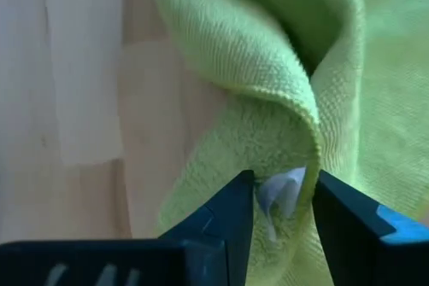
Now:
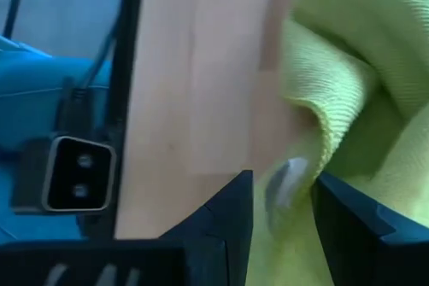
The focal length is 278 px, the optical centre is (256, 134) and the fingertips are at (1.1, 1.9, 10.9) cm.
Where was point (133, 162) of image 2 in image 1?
[3, 163]
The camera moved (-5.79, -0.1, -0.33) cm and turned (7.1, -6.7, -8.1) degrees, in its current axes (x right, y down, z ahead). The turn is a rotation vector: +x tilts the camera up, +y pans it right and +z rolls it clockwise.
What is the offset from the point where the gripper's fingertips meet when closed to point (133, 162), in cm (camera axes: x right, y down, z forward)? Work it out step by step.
Match in image 1: (3, 163)
Lens distortion: small
Corrected for the turn = (3, 163) rotated by (-7.1, 6.7, 8.1) degrees = (51, 163)
Parallax in x = 51 - 133 = -82 px
Pixels from centre = 51 - 256 = -205 px
Depth = (focal length × move right - pixels from centre × move ahead) / parallax = (278 × (-5.79) - (-205) × (-0.33)) / (-82) = (-1609.62 - 67.65) / (-82) = -1677.27 / (-82) = 20.5 cm
Right of the camera = (x - centre x) × depth / focal length = (133 - 256) × 20.5 / 278 = -9.1 cm
Down from the camera = (y - centre y) × depth / focal length = (162 - 134) × 20.5 / 278 = 2.1 cm
From the fingertips = (right, down, depth) - fingertips = (-9.1, 2.1, 20.5) - (1.1, 1.9, 10.9) = (-10.2, 0.2, 9.6) cm
Between the fingers? no
